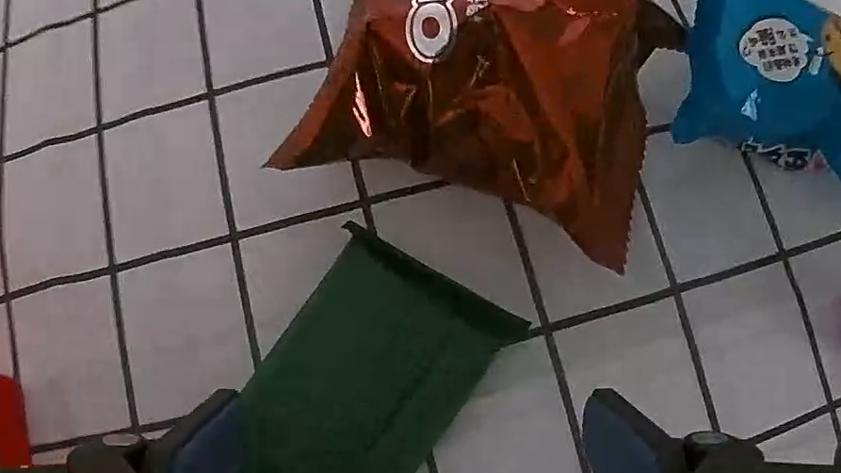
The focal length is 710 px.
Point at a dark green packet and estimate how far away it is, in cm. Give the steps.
Position in the image: (389, 343)
Edge pixels: (261, 363), (422, 463)
Apparent size = √((422 - 261)² + (463 - 363)²) = 190 px
Physical size ≈ 4.7 cm
Depth = focal length · physical size / apparent size = 710 · 4.7 / 190 = 17.6 cm
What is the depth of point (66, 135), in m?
0.20
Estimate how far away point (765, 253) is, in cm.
18.8
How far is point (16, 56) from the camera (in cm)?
21.6
